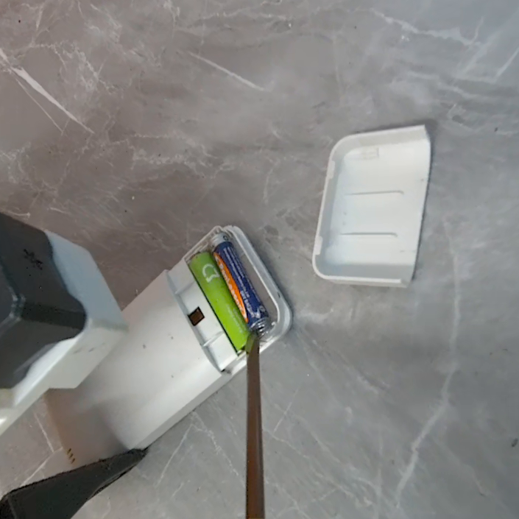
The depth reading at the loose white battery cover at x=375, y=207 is nineteen centimetres.
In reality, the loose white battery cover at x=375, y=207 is four centimetres wide.
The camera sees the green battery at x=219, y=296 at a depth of twenty-one centimetres.
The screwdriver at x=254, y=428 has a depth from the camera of fifteen centimetres.
